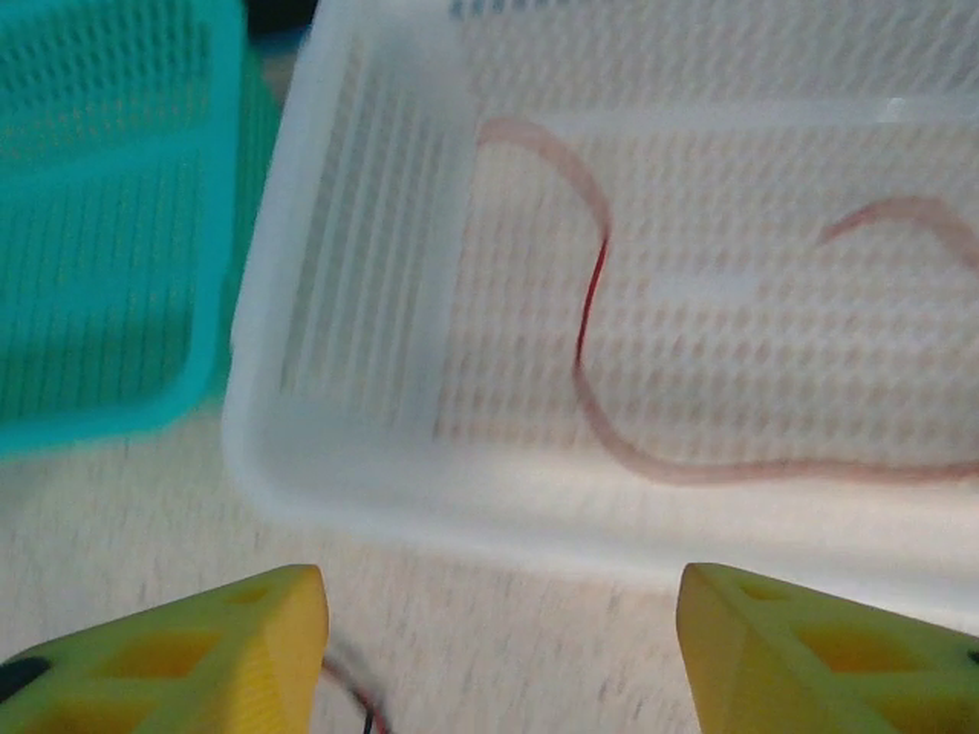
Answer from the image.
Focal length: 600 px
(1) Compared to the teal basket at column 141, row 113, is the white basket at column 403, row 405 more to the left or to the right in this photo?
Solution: right
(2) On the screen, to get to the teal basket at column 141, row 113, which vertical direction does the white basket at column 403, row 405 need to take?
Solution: up
